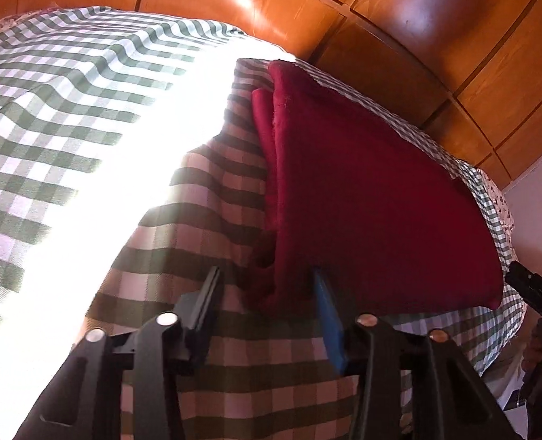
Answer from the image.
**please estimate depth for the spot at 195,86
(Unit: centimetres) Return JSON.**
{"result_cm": 20.8}

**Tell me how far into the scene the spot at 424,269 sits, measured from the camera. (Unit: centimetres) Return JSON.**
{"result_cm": 18.0}

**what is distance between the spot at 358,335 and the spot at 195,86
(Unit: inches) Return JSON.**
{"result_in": 9.5}

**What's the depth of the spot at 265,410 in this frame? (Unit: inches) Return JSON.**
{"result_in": 3.8}

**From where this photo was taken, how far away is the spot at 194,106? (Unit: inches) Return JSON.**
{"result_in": 7.7}

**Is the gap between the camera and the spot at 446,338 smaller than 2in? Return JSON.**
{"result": false}

